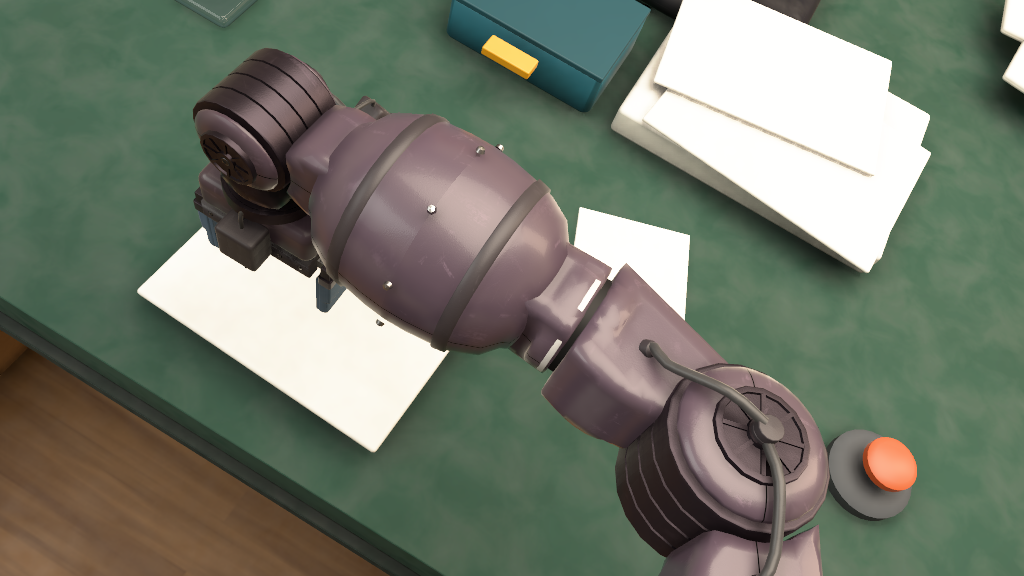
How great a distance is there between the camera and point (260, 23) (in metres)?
0.93

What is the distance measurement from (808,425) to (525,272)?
0.584 feet

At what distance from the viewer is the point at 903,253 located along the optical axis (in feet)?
3.19

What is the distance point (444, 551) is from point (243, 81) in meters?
0.43

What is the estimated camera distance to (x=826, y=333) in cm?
89.5

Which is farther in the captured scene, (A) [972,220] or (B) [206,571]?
(B) [206,571]

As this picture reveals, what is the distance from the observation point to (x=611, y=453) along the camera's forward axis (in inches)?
30.68

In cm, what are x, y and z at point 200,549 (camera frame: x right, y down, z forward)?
(-51.5, 43.2, 134.5)

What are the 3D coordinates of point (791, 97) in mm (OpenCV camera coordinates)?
(334, -228, 972)

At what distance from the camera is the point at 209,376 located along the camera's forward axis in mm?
734

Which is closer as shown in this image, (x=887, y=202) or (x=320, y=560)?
(x=887, y=202)

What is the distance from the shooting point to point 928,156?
0.98 meters

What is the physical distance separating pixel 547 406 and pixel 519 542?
0.433 feet

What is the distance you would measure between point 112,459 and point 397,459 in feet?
2.87

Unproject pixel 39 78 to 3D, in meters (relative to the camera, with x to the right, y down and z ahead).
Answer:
(-0.487, -0.216, 0.838)

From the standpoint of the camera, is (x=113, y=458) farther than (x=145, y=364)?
Yes

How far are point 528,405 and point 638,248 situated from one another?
0.23m

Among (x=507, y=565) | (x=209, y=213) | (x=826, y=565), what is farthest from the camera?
(x=826, y=565)

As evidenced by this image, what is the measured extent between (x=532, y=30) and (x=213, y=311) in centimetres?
46.8

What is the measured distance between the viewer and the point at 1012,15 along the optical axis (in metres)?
1.14

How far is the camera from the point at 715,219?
3.072ft

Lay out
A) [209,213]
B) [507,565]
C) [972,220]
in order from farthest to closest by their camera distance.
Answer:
[972,220] → [507,565] → [209,213]

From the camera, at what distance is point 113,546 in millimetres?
1321
